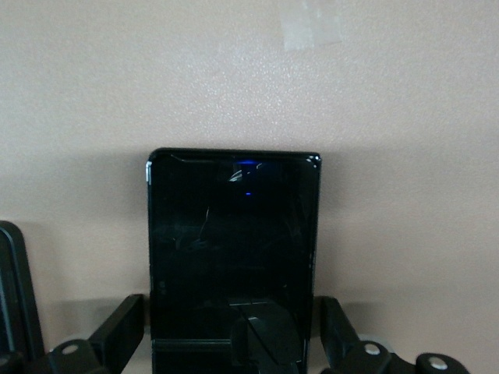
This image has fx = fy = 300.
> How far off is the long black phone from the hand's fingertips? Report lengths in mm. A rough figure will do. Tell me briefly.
About 52 mm straight-line.
